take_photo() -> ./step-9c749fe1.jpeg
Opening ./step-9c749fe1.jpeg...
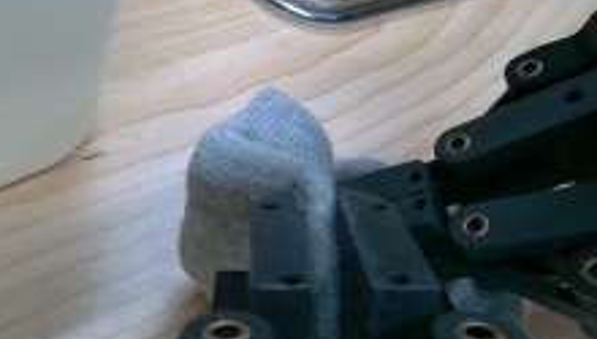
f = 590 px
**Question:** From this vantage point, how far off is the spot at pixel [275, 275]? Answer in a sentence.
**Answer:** In this image, the depth of the spot at pixel [275, 275] is roughly 74 mm.

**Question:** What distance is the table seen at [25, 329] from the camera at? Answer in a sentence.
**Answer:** The table seen at [25, 329] sits 124 mm from the camera.

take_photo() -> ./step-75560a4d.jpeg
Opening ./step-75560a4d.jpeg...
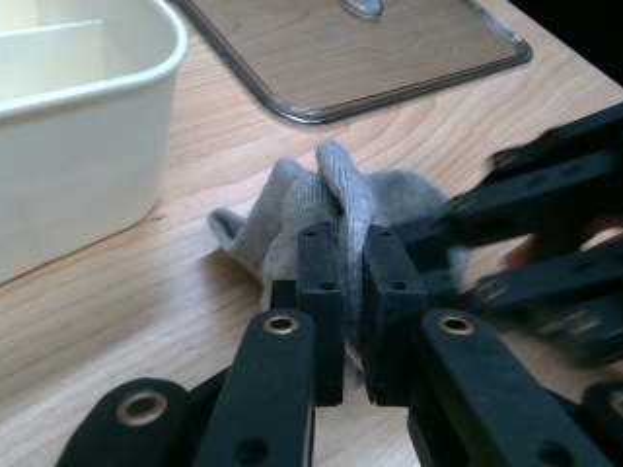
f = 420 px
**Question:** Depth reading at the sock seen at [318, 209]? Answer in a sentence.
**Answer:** The sock seen at [318, 209] has a depth from the camera of 102 mm.

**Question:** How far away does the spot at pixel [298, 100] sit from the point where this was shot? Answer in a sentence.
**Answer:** The range from the camera to the spot at pixel [298, 100] is 249 mm.

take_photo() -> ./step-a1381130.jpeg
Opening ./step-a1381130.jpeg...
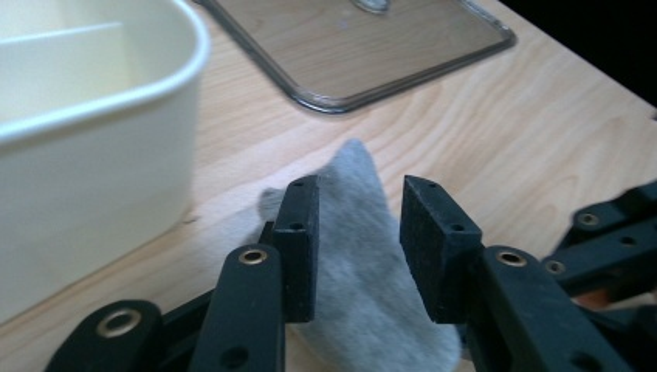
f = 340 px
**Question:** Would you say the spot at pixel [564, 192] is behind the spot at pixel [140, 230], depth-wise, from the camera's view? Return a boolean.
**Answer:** True

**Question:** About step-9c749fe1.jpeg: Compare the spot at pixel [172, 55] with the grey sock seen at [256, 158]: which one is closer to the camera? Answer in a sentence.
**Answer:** Of the spot at pixel [172, 55] and the grey sock seen at [256, 158], the camera is closer to the grey sock seen at [256, 158].

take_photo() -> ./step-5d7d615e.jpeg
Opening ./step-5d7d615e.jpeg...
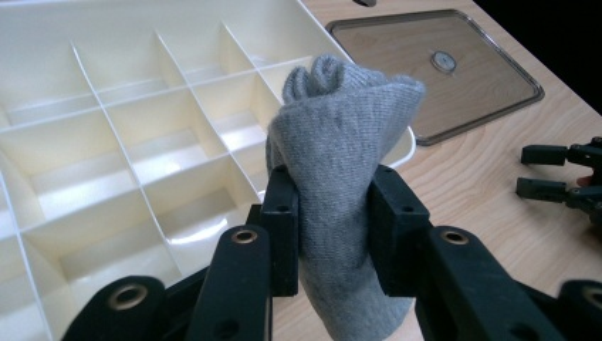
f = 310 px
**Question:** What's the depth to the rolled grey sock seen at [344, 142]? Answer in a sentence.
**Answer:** Relative to the camera, the rolled grey sock seen at [344, 142] sits at a depth of 81 mm.

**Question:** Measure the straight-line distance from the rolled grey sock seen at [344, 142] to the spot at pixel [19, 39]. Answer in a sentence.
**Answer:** Taking depth into account, the rolled grey sock seen at [344, 142] and the spot at pixel [19, 39] are 236 mm apart.

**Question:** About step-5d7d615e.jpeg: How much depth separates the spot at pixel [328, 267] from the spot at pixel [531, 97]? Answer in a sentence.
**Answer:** The spot at pixel [531, 97] is farther from the camera than the spot at pixel [328, 267] by 350 mm.

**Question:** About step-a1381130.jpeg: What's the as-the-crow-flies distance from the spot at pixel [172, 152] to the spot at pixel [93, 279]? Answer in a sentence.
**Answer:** The segment joining the spot at pixel [172, 152] and the spot at pixel [93, 279] has a length of 60 mm.

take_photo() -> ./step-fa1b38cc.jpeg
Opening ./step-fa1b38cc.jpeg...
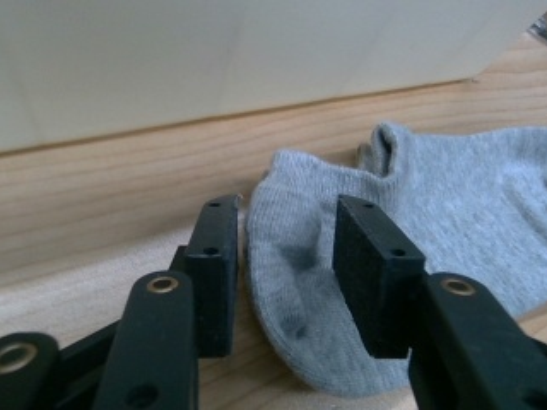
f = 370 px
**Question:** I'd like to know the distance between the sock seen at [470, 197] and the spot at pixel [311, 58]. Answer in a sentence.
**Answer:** The straight-line distance between the sock seen at [470, 197] and the spot at pixel [311, 58] is 82 mm.

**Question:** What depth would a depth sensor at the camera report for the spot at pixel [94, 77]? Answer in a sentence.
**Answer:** Seen from the camera, the spot at pixel [94, 77] lies at a depth of 97 mm.

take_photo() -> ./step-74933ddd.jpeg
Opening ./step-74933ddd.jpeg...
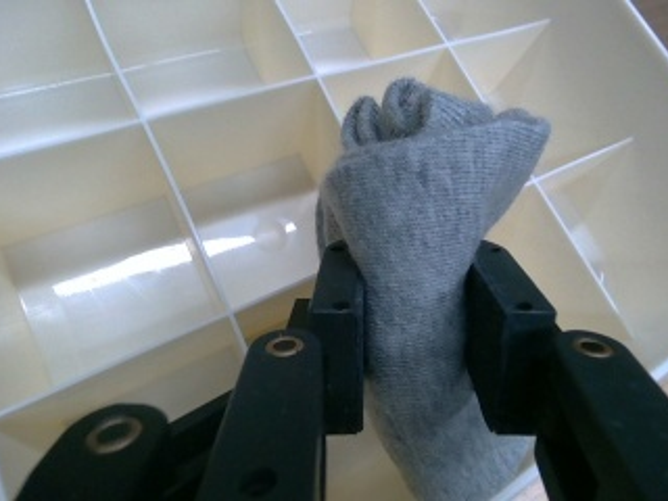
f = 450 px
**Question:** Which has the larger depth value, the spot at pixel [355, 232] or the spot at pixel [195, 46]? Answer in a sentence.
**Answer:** Given the spot at pixel [355, 232] and the spot at pixel [195, 46], the farther one from the lens is the spot at pixel [195, 46].

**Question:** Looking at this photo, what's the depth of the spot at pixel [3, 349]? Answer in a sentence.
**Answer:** Seen from the camera, the spot at pixel [3, 349] lies at a depth of 129 mm.

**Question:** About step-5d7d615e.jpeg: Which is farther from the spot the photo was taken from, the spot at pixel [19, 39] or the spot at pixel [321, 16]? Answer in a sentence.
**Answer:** Of the spot at pixel [19, 39] and the spot at pixel [321, 16], the one with the larger depth is the spot at pixel [321, 16].

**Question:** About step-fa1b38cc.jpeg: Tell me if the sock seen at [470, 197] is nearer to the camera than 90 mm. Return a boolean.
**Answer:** False

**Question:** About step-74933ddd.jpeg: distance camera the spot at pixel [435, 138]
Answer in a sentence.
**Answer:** The camera sees the spot at pixel [435, 138] at a depth of 79 mm.

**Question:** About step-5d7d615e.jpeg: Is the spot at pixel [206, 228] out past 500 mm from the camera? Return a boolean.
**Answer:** False

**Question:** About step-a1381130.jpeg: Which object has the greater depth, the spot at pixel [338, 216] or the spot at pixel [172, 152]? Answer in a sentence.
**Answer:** Comparing the spot at pixel [338, 216] with the spot at pixel [172, 152], the object at greater depth is the spot at pixel [338, 216].

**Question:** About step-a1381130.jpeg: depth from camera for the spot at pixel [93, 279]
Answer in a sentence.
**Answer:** The distance from the camera to the spot at pixel [93, 279] is 117 mm.

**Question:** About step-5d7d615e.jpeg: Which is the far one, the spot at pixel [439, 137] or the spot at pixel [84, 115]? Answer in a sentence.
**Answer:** For the spot at pixel [439, 137] versus the spot at pixel [84, 115], the deeper object is the spot at pixel [439, 137].

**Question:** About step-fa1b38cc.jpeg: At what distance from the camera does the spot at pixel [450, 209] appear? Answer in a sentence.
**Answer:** The photo places the spot at pixel [450, 209] at a depth of 142 mm.

